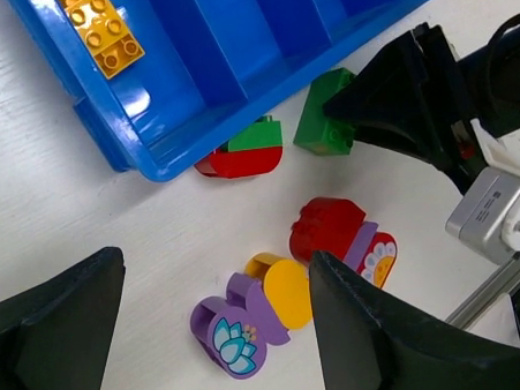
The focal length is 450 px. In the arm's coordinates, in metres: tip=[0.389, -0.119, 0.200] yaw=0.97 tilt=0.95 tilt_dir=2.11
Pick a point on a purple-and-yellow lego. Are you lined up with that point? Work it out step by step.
Purple-and-yellow lego: pixel (256, 308)
Going straight down, the gripper lands at: (89, 219)
Gap right in the picture ≈ 0.119 m
Gap up in the picture ≈ -0.070 m
Picture right, in the arm's axes = (cos(yaw), sin(yaw)) = (cos(0.97), sin(0.97)) = (0.565, 0.825)
Picture up, in the arm's axes = (-sin(yaw), cos(yaw)) = (-0.825, 0.565)
Move = gap right × picture right + gap up × picture up = 0.119 × (0.565, 0.825) + (-0.070) × (-0.825, 0.565) = (0.125, 0.059) m
Target = tip + move = (0.389, -0.119) + (0.125, 0.059) = (0.514, -0.060) m
Distance to move = √(0.125² + 0.059²) = 0.138 m
Lined up (within 0.02 m)? 0.138 ≥ 0.02, so no
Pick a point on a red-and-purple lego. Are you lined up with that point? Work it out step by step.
Red-and-purple lego: pixel (340, 239)
Going straight down, the gripper lands at: (89, 219)
Gap right in the picture ≈ 0.202 m
Gap up in the picture ≈ -0.022 m
Picture right, in the arm's axes = (cos(yaw), sin(yaw)) = (cos(0.97), sin(0.97)) = (0.565, 0.825)
Picture up, in the arm's axes = (-sin(yaw), cos(yaw)) = (-0.825, 0.565)
Move = gap right × picture right + gap up × picture up = 0.202 × (0.565, 0.825) + (-0.022) × (-0.825, 0.565) = (0.132, 0.154) m
Target = tip + move = (0.389, -0.119) + (0.132, 0.154) = (0.521, 0.035) m
Distance to move = √(0.132² + 0.154²) = 0.203 m
Lined up (within 0.02 m)? 0.203 ≥ 0.02, so no
